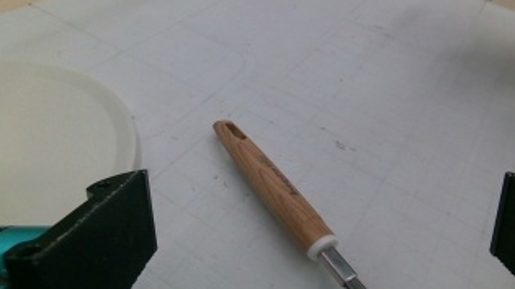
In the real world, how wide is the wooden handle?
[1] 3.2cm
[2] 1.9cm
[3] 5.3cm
[2] 1.9cm
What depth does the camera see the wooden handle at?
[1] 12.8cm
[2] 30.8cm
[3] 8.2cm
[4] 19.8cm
[4] 19.8cm
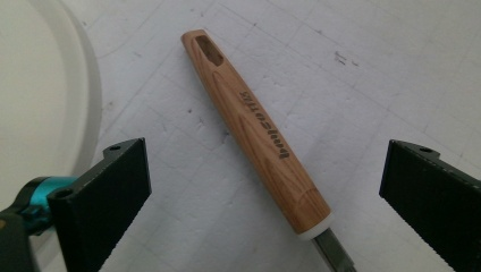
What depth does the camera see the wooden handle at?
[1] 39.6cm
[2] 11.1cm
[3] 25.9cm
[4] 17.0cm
[2] 11.1cm
